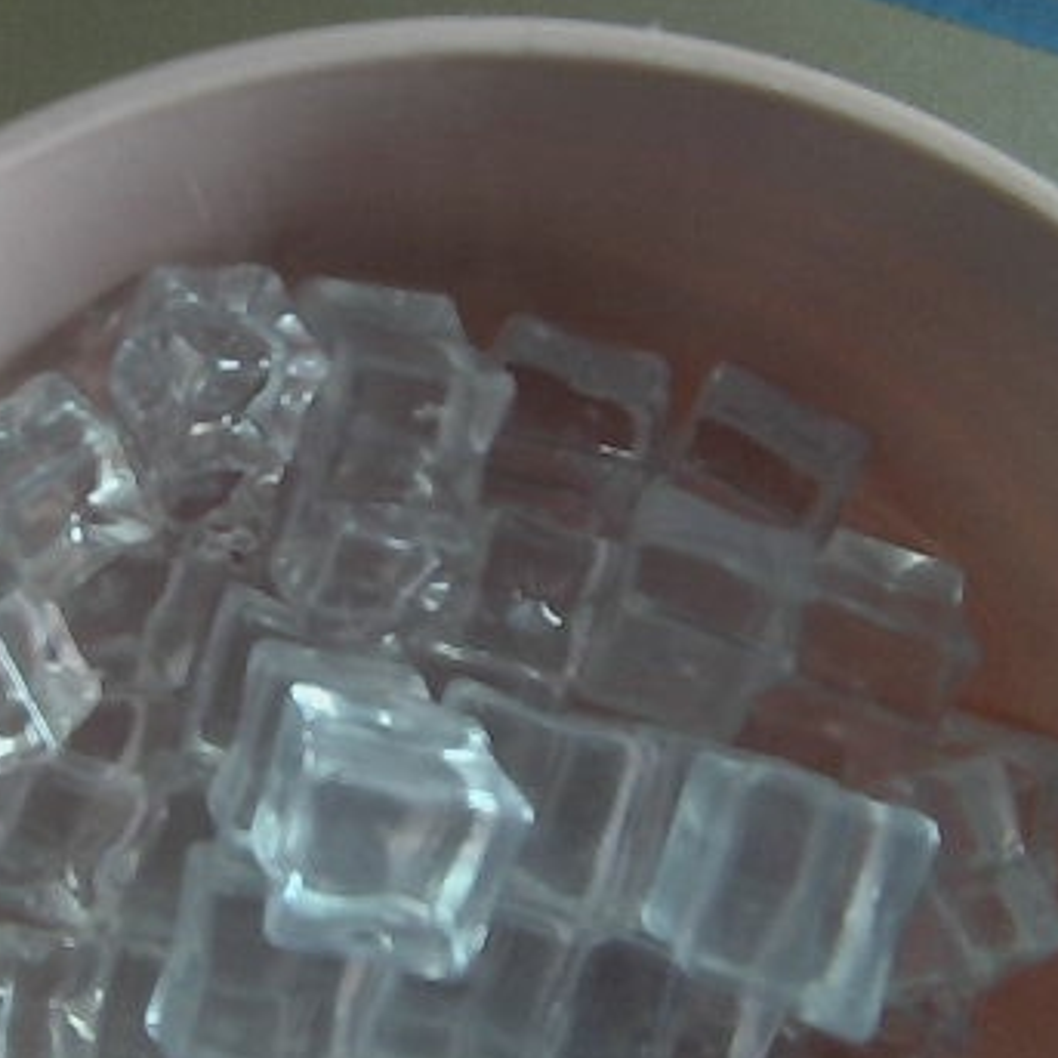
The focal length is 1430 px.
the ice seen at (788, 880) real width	27 mm
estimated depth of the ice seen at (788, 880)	148 mm
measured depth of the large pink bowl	154 mm
